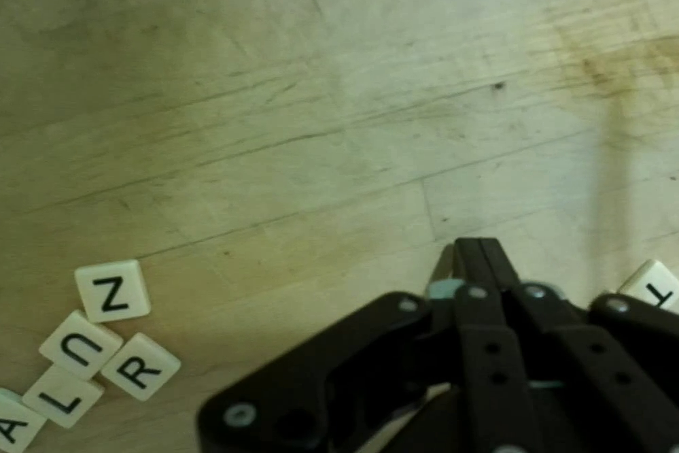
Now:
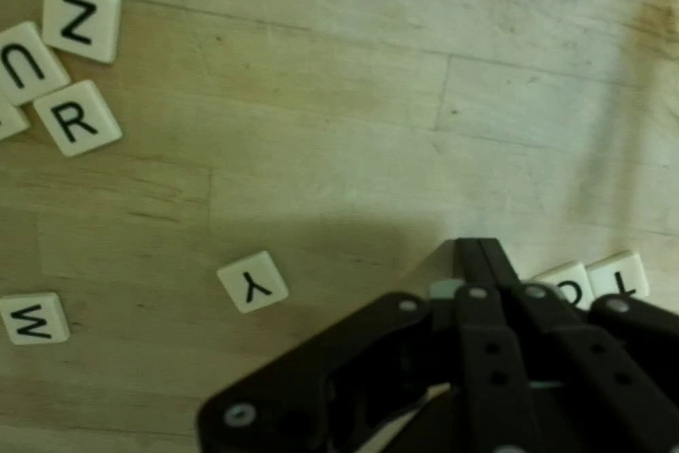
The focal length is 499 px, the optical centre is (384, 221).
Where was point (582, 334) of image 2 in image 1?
on the gripper
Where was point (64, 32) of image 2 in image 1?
[105, 307]
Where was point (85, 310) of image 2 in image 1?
out of view
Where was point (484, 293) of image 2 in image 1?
on the gripper
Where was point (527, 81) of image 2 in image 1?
[494, 168]
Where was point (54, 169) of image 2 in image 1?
[138, 412]
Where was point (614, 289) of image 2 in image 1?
[653, 298]
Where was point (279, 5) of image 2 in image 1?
[265, 205]
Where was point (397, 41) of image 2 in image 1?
[372, 188]
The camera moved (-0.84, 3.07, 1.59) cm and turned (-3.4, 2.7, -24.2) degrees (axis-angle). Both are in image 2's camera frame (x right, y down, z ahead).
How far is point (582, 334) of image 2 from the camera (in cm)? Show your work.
Match in image 1: it moves with the camera, so can't triangulate
Estimated depth ≈ 10.2 cm
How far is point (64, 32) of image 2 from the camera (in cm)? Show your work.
Match in image 1: (105, 307)
Lens distortion: small
Without the rotation = (105, 307) rotated by (3.4, -2.7, 24.2) degrees = (69, 150)
Shift in y = 150 - 32 = 118 px
Pixels from centre = 150 - 221 = -71 px
Depth = (focal length · move down - pixels from centre · move ahead) / shift = (499 · 3.07 - (-71) · 1.59) / 118 = (1531.93 - (-112.89)) / 118 = 1644.82 / 118 = 13.9 cm
